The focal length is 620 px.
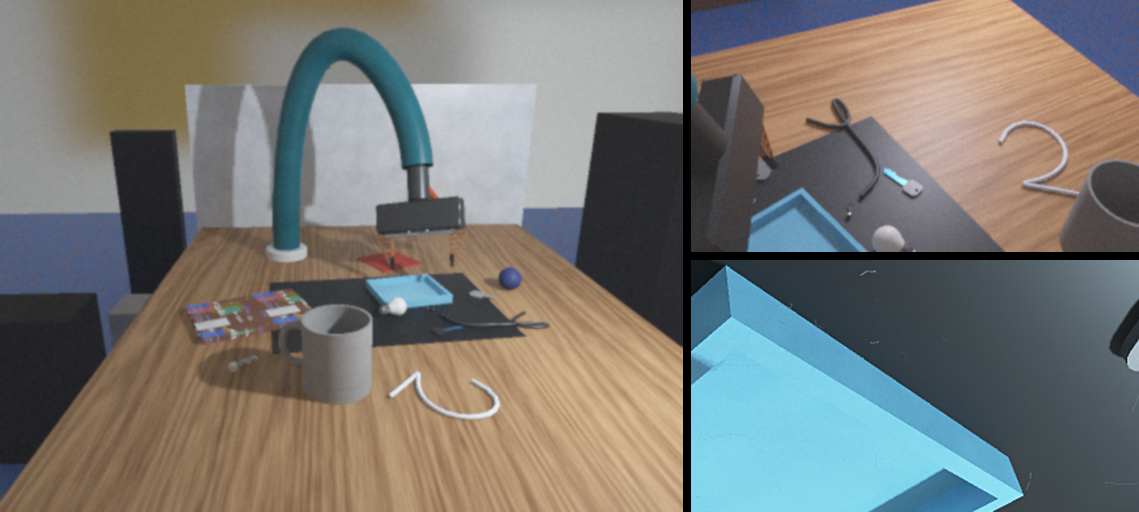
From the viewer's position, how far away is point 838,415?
14.9 centimetres

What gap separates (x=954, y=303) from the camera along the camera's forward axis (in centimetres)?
13.5

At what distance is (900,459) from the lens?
0.172m

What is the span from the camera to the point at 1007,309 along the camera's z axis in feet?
0.460

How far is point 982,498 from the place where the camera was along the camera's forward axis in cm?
18.5

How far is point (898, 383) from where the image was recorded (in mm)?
150

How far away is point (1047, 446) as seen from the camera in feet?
0.634

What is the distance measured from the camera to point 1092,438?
0.644ft
